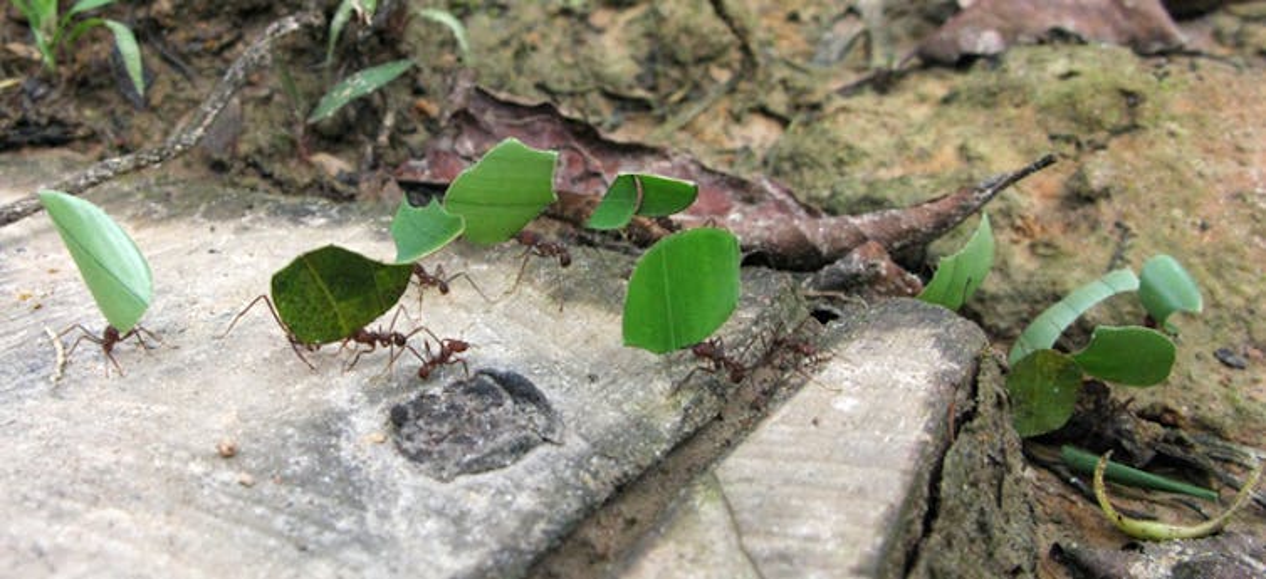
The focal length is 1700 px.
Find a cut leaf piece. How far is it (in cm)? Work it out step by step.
Position in the image: (1130, 474)
Opposite edges: (1060, 455), (1216, 499)
Span in the image = sqrt((1216 - 1060)^2 + (499 - 455)^2) = 162 px
Actual span ≈ 2.2 cm
Distance = focal length * actual span / span in the image = 1700 * 2.2 / 162 = 23.1 cm
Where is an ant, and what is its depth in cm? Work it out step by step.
Position in the image: (109, 339)
Opposite edges: (57, 338), (162, 341)
Span in the image = sqrt((162 - 57)^2 + (341 - 338)^2) = 105 px
Actual span ≈ 1.2 cm
Distance = focal length * actual span / span in the image = 1700 * 1.2 / 105 = 19.4 cm
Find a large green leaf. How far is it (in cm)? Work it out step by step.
Position in the image: (103, 257)
Opposite edges: (59, 192), (140, 318)
Span in the image = sqrt((140 - 59)^2 + (318 - 192)^2) = 150 px
Actual span ≈ 1.7 cm
Distance = focal length * actual span / span in the image = 1700 * 1.7 / 150 = 19.3 cm
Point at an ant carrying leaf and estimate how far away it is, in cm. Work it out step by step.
Position in the image: (329, 296)
Opposite edges: (222, 334), (412, 272)
Span in the image = sqrt((412 - 222)^2 + (334 - 272)^2) = 200 px
Actual span ≈ 2.3 cm
Distance = focal length * actual span / span in the image = 1700 * 2.3 / 200 = 19.5 cm
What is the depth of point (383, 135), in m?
0.286
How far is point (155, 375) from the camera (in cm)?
20.2
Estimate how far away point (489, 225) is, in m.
0.220
